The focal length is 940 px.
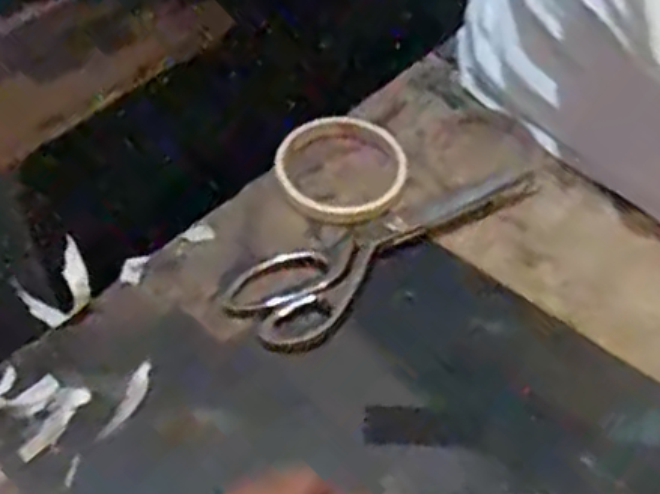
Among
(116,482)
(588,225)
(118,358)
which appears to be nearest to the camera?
(116,482)

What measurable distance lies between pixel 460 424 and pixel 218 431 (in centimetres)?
13.6

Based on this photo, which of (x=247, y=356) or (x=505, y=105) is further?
(x=505, y=105)

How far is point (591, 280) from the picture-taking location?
60.7cm

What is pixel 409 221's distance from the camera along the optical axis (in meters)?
0.62

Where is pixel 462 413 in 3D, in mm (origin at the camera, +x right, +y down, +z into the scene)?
(76, 95, 533)

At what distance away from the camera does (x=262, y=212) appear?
62.3 cm

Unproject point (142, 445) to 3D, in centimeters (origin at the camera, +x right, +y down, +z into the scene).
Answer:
(-10.2, 10.8, 51.6)

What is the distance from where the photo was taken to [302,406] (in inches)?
21.02

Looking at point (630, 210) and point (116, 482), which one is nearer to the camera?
point (116, 482)

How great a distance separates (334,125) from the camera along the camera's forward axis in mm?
676

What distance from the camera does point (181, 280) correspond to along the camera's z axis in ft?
1.95

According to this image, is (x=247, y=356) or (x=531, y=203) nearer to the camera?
(x=247, y=356)

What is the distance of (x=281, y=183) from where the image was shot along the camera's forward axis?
2.073 ft

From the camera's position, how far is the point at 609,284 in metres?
0.60

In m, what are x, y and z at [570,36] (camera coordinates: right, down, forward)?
(0.167, -0.146, 0.647)

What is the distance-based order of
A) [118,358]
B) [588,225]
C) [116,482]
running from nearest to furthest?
[116,482] < [118,358] < [588,225]

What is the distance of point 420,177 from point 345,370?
166 millimetres

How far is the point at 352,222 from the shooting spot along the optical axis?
62.3 centimetres

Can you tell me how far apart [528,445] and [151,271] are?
0.26 metres

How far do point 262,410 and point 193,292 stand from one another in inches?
3.82

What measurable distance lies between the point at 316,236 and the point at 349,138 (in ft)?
0.31

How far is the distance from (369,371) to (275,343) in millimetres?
60
